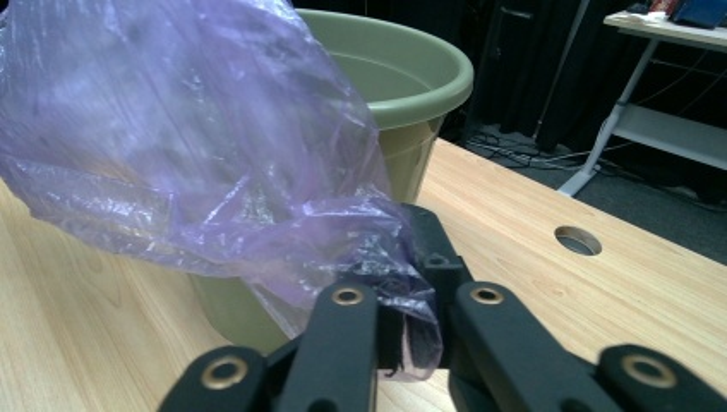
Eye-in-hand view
- the spot at pixel x=549, y=167 depth (from camera): 1.9 m
- measured depth of the spot at pixel x=648, y=206: 1.7 m
- lens-to-spot at pixel x=647, y=138 distance: 1.6 m
- the spot at pixel x=504, y=115-the spot at pixel x=429, y=66 closer to camera: The spot at pixel x=429, y=66
- the spot at pixel x=470, y=254 or the spot at pixel x=688, y=38 in front: The spot at pixel x=470, y=254
- the spot at pixel x=647, y=138 to the spot at pixel x=429, y=66 dist: 1.8 m
